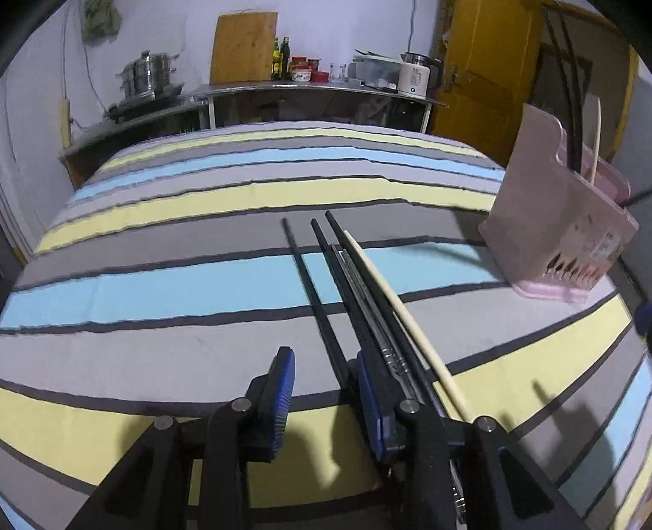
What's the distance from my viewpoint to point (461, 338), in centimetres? 13.7 cm
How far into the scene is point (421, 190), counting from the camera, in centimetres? 26.9 cm
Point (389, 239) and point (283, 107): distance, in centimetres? 133.7 cm
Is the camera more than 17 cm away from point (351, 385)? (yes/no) no
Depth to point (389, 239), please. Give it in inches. 7.7 in
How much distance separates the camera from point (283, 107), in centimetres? 120.8 cm
